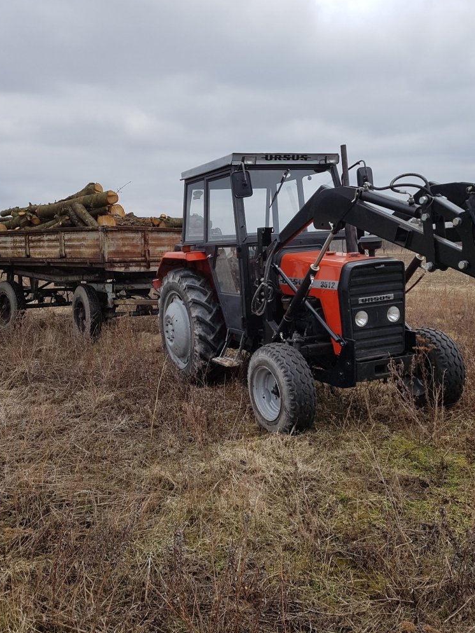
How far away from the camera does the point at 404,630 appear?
7.85 ft

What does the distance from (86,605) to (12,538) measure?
805 millimetres

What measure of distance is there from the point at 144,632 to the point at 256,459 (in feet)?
5.75

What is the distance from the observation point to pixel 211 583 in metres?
2.70

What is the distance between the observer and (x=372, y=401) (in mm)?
5253

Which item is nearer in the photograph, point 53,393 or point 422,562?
point 422,562

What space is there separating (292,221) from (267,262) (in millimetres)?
407

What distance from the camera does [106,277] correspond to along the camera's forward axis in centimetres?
870

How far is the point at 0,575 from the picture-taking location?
2.70 meters

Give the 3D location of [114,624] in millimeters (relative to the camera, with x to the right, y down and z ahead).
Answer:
(-501, 1261, 2421)

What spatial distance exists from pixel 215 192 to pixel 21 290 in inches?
246

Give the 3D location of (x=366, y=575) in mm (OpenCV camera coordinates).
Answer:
(606, 1218, 2805)

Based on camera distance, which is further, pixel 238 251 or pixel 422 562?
pixel 238 251

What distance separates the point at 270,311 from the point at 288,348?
627 millimetres

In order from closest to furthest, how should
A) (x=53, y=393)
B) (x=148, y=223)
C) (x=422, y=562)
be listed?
(x=422, y=562) → (x=53, y=393) → (x=148, y=223)

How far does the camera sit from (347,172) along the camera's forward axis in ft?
17.0

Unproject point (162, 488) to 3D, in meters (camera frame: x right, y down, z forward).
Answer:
(-0.47, 1.08, 3.72)

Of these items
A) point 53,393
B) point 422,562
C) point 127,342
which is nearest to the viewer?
point 422,562

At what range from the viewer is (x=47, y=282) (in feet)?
33.5

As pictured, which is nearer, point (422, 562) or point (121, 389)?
point (422, 562)

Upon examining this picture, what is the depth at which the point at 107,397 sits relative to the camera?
5.53m

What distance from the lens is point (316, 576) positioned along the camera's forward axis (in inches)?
109

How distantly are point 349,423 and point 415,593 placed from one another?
7.42 feet
